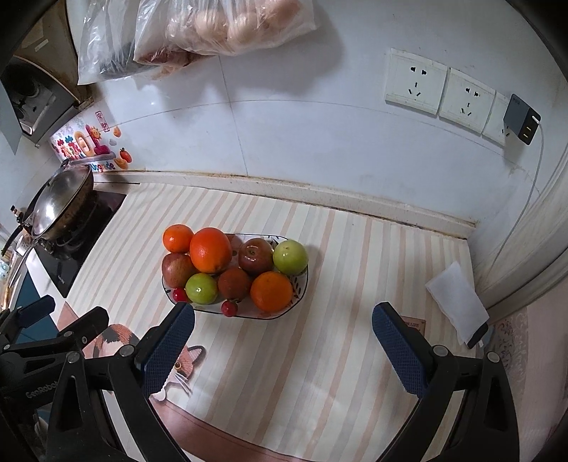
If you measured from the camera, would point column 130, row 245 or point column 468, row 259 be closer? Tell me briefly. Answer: Point column 468, row 259, I think.
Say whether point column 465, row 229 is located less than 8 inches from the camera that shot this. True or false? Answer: False.
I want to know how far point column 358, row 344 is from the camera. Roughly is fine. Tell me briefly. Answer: Estimated at 12 inches.
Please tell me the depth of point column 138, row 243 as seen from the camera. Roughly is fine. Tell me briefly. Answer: Maybe 18 inches.
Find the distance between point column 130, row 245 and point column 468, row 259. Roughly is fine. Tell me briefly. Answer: roughly 32 inches
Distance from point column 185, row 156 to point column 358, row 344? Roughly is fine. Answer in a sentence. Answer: It's about 22 inches.
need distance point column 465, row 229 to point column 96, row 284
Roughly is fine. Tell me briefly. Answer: 36 inches or so.
